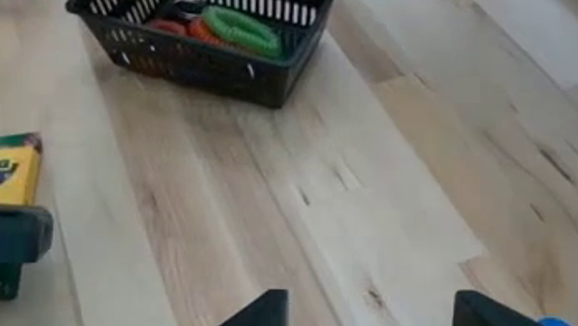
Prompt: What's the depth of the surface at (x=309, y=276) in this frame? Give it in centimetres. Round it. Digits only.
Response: 29

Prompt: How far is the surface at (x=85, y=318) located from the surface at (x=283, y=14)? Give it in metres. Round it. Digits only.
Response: 0.26

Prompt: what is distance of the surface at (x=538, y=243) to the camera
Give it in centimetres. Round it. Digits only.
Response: 31

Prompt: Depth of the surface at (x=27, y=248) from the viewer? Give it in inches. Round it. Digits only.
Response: 9

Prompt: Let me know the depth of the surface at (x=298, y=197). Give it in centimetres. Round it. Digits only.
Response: 33

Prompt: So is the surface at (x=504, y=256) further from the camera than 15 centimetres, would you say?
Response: Yes

